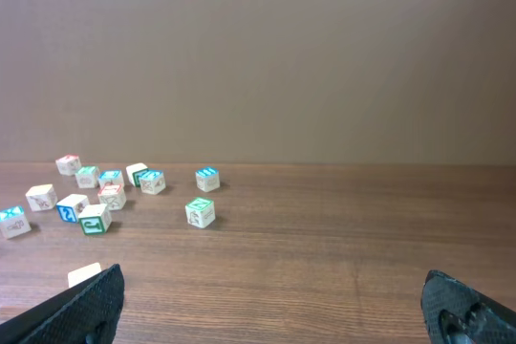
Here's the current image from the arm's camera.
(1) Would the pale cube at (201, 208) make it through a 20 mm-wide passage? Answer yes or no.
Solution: No.
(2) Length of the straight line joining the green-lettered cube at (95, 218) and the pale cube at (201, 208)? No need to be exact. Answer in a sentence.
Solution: The direct distance between the green-lettered cube at (95, 218) and the pale cube at (201, 208) works out to 143 mm.
